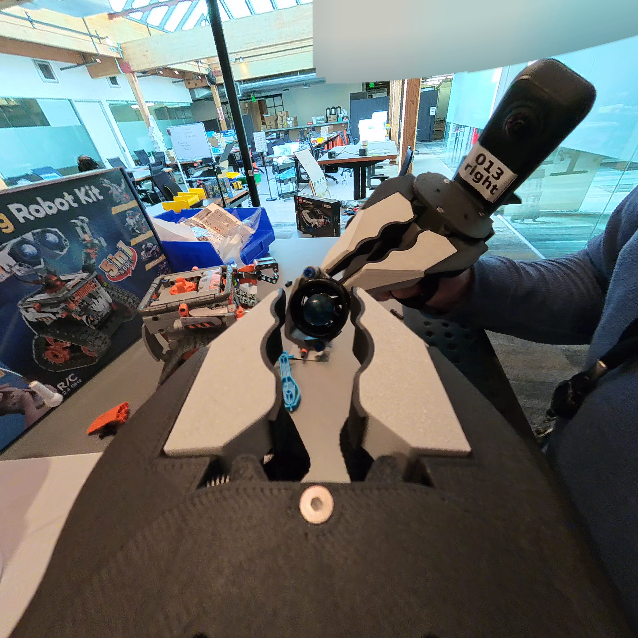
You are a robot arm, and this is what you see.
Between the surface at (219, 188) and the dark printed kit box at (69, 276), what's the distance, in centimeters? Tell me briefly.
Answer:
It comes to 307.9 centimetres.
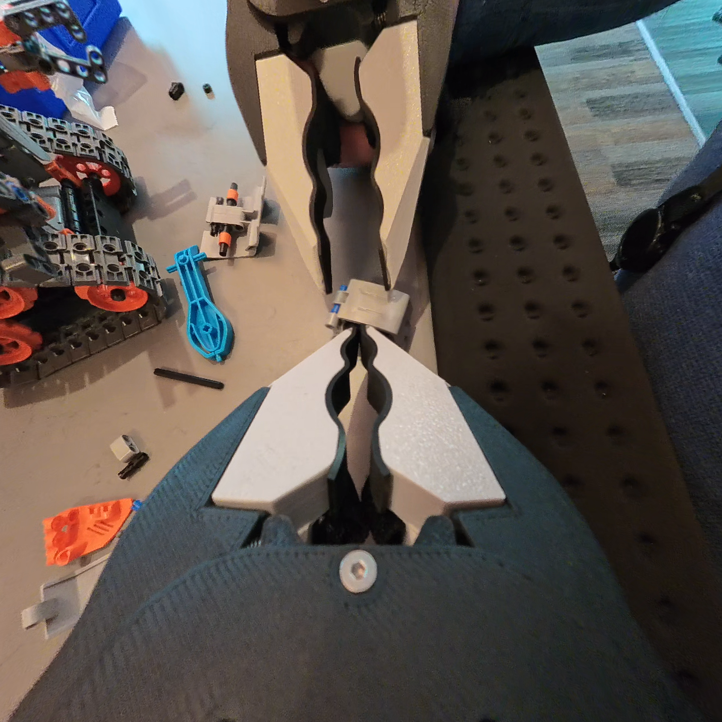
Between the counter at (117, 410) and the surface at (514, 120), what's the distance, in centimeters? Tell me briefly.
Answer:
It comes to 32.3 centimetres.
